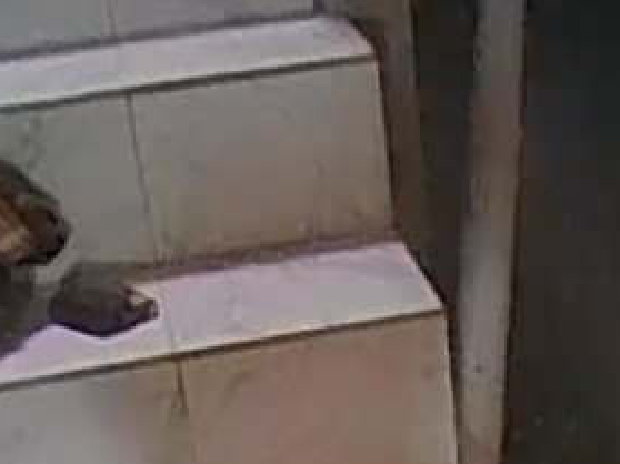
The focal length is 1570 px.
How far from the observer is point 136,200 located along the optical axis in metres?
2.213

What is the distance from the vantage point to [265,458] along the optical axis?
186.5 centimetres

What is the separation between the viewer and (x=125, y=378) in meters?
1.743

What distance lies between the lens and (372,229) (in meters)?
2.251

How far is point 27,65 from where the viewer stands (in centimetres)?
201.6

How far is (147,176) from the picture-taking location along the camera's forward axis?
215.2 cm

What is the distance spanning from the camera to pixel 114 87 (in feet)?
6.589

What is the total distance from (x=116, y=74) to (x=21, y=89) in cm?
15.1

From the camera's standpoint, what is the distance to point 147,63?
1.948 metres

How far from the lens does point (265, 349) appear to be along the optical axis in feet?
5.704

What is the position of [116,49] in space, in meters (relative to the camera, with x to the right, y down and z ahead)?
(-0.236, -0.222, 1.963)

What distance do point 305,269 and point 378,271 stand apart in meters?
0.086

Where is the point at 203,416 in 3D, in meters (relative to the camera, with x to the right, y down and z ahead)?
(-0.122, 0.212, 1.801)

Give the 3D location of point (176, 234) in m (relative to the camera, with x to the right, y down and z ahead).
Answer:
(-0.193, 0.004, 2.304)

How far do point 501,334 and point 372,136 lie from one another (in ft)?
0.986
